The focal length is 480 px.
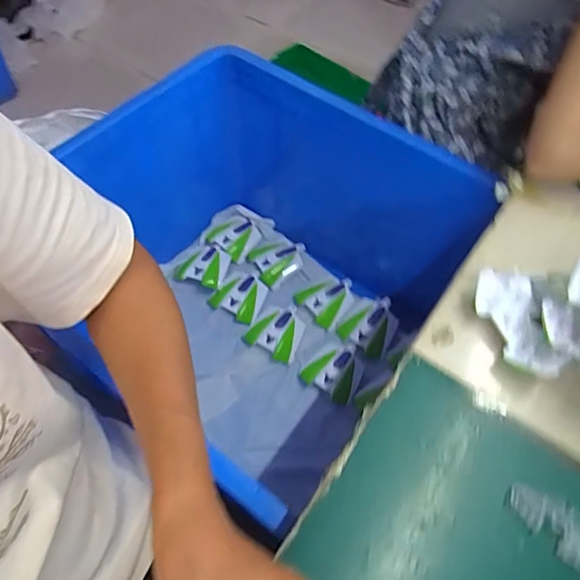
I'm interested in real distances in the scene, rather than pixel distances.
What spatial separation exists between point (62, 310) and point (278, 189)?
2.068ft

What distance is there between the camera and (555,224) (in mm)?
510

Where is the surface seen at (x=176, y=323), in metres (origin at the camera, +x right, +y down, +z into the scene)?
(-0.084, 0.025, 0.355)

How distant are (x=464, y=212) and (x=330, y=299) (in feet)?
0.94

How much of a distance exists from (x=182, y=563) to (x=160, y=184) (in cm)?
84.0

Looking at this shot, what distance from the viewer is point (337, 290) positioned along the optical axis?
0.89 meters

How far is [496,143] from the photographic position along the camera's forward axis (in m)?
0.70

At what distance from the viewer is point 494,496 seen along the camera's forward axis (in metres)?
0.36

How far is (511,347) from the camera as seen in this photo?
16.39 inches

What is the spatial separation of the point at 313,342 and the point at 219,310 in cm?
17.9

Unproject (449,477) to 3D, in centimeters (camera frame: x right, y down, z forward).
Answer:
(12.2, 14.3, 37.0)

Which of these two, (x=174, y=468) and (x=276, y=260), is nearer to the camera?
(x=174, y=468)

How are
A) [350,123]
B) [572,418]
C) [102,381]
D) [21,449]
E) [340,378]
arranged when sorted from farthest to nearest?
[340,378] → [350,123] → [102,381] → [572,418] → [21,449]

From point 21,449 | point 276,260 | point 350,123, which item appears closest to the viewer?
point 21,449

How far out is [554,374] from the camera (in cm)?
39.4

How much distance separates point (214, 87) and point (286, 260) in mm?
335

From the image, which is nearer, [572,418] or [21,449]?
[21,449]

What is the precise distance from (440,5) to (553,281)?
0.41m

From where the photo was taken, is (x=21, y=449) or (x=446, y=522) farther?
(x=446, y=522)

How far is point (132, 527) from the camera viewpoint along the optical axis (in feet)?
1.37

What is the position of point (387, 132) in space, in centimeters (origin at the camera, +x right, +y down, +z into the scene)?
(13.3, -21.7, 66.2)

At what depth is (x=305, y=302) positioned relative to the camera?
34.63 inches

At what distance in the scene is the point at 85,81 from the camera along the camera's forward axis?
6.634ft
